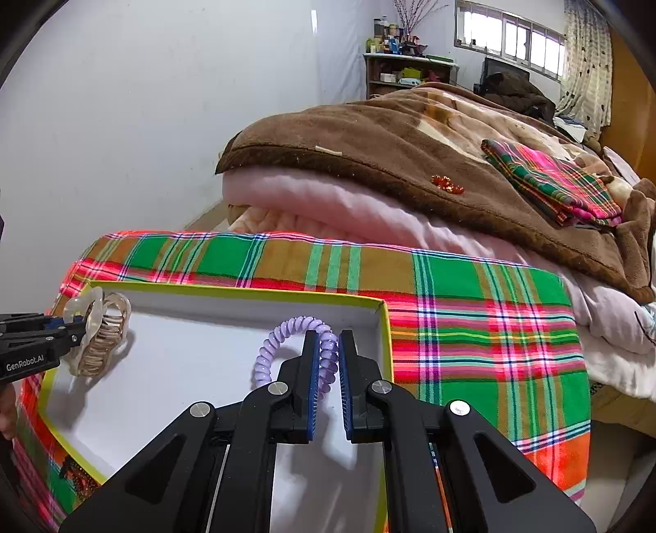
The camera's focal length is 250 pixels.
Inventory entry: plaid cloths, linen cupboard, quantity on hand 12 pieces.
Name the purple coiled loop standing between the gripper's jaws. A spiral hair tie
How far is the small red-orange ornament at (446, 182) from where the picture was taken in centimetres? 33.3
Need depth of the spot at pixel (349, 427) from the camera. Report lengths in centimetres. 6.3
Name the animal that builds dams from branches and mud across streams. The beaver
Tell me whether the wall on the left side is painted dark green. No, the wall on the left is a plain pale white or grey.
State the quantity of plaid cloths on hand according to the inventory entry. The entry lists 12 pieces on hand.
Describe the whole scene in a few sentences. A black gripper reaches over a white tray with a yellow-green rim, which holds a purple coiled hair tie and has a pale claw-style hair clip near its edge. The tray sits on a bright plaid cloth. Behind it is a bed piled with brown and pink bedding, with a shelf and a window at the back of the room.
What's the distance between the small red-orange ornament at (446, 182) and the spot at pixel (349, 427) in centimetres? 37.1
